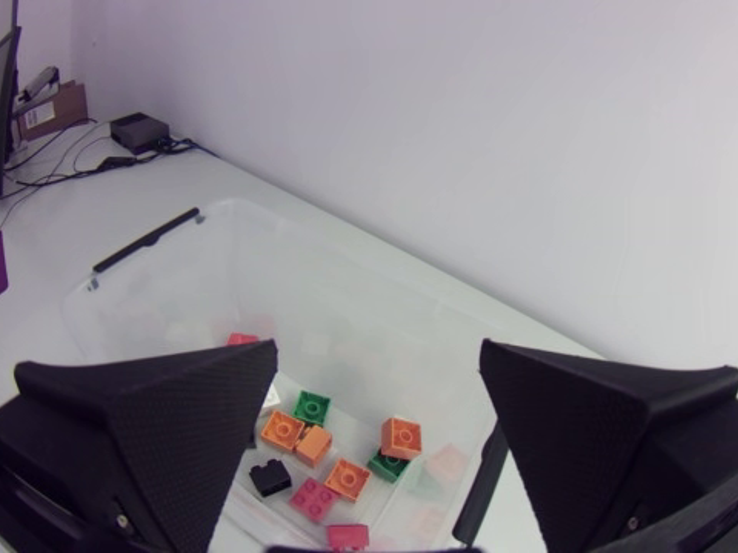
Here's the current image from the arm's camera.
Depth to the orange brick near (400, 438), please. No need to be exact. 283mm.
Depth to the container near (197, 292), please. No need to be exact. 296mm.
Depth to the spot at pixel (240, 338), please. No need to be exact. 355mm.
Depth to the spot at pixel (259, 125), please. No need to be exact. 641mm.
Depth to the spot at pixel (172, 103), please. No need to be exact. 790mm.
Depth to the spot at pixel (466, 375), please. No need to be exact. 246mm.
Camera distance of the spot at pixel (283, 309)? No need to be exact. 318mm.
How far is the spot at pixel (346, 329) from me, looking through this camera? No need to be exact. 289mm.
